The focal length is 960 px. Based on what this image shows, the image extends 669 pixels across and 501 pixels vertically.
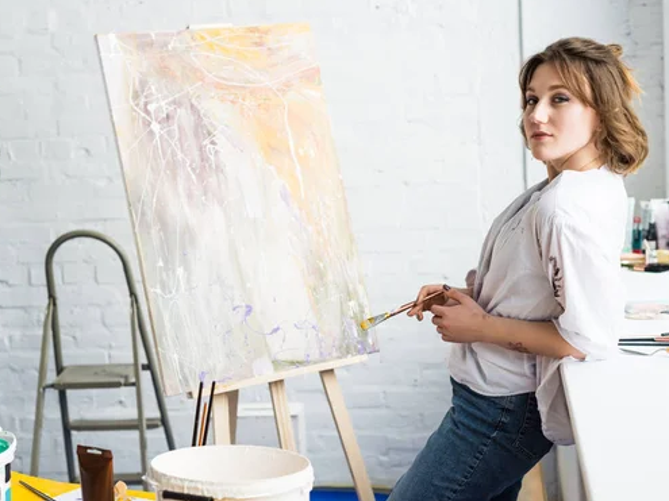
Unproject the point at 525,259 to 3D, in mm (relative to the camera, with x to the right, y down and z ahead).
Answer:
(347, 17, 1754)

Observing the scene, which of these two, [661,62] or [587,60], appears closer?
[587,60]

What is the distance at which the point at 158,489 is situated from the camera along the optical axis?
3.29ft

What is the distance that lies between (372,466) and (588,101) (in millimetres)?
2018

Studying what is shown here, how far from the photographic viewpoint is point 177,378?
213cm

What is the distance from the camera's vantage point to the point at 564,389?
166cm

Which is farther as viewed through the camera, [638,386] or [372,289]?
[372,289]

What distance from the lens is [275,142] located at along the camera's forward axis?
7.73ft

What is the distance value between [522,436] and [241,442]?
1871 millimetres

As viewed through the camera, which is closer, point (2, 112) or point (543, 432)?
point (543, 432)

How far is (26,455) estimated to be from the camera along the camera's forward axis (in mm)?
3630

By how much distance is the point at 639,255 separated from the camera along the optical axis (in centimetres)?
313

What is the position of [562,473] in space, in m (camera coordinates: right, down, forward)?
(0.70, 0.68, 2.95)

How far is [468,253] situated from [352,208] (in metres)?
0.44

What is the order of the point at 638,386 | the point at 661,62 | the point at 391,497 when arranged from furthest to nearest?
the point at 661,62
the point at 391,497
the point at 638,386

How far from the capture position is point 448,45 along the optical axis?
3.32 m

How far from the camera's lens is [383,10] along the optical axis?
3.34 meters

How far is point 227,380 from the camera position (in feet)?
7.09

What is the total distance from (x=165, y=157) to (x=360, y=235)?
4.19 ft

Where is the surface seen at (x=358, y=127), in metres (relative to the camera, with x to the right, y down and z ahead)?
(0.09, -0.43, 3.38)

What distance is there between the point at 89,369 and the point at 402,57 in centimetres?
151

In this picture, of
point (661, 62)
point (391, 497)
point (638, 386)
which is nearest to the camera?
point (638, 386)

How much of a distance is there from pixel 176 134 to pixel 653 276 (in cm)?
151
